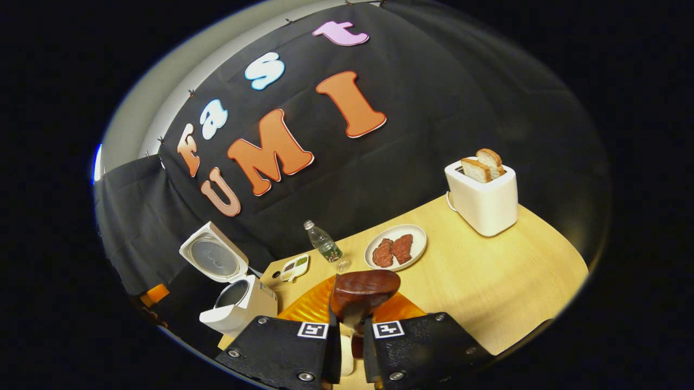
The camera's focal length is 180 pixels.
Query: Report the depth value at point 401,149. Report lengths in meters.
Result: Approximately 0.599 m.
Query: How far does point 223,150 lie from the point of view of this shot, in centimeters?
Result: 65.6 cm, roughly.
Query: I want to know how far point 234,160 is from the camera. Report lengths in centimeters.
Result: About 67.6 cm.
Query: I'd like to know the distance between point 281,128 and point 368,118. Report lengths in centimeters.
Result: It comes to 34.6 cm.
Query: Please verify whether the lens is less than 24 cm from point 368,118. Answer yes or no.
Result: no
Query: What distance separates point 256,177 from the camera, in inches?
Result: 27.7 in or so.
